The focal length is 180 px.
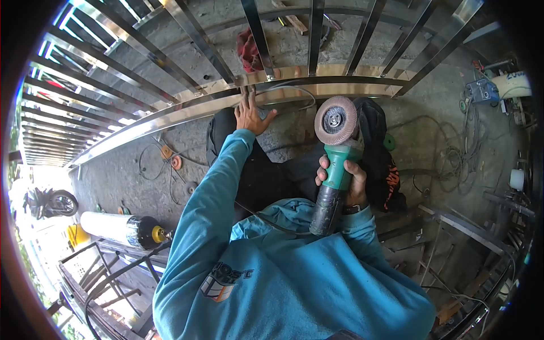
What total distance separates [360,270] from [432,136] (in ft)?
3.035

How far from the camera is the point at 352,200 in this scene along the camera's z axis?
36.2 centimetres

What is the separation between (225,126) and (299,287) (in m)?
0.505

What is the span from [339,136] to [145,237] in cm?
110.2

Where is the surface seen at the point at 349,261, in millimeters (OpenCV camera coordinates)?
(135, 165, 266)

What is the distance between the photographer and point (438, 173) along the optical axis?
2.170 ft

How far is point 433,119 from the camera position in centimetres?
64.7

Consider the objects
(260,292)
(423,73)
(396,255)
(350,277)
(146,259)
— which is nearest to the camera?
(260,292)

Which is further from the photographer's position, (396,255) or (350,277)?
(396,255)

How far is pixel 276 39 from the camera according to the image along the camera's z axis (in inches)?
28.41

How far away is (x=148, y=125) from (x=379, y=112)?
1999 millimetres

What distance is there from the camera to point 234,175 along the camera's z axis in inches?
17.19

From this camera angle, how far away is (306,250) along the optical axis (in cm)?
32.5

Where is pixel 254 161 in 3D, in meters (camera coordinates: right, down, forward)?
(-0.062, -0.028, 0.523)

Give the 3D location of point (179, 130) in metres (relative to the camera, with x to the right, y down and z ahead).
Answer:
(-0.520, -0.220, 0.828)

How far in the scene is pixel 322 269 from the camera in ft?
0.855

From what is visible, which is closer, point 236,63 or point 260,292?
point 260,292

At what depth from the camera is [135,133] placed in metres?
1.467

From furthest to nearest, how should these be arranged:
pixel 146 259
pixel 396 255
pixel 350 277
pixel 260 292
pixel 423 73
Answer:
1. pixel 396 255
2. pixel 146 259
3. pixel 423 73
4. pixel 350 277
5. pixel 260 292

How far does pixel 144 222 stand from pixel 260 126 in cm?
88.0

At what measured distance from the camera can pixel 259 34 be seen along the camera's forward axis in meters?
0.731

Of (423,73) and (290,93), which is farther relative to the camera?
(290,93)

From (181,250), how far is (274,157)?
1.919ft
